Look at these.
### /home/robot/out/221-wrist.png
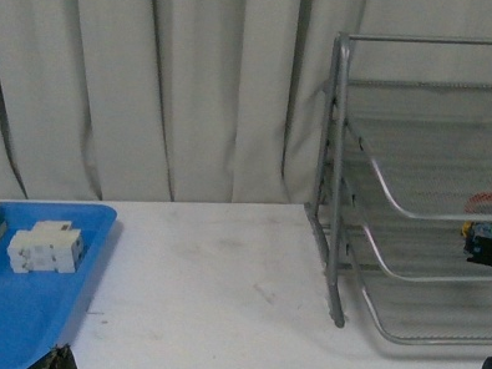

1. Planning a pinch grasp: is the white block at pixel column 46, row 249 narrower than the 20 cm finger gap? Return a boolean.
true
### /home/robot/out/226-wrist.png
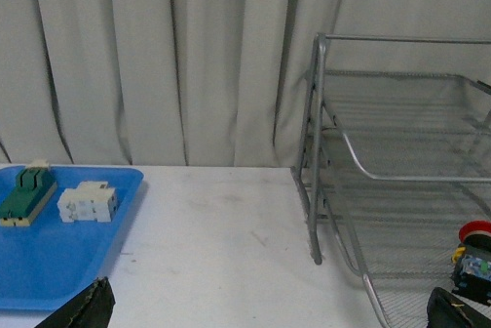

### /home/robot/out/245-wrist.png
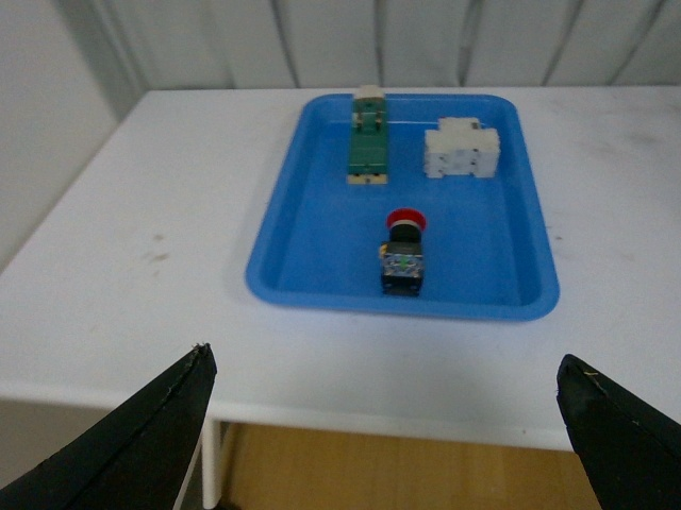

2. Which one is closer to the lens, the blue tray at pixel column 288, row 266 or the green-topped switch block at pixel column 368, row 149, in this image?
the blue tray
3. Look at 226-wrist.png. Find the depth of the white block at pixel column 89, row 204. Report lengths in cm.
55.6 cm
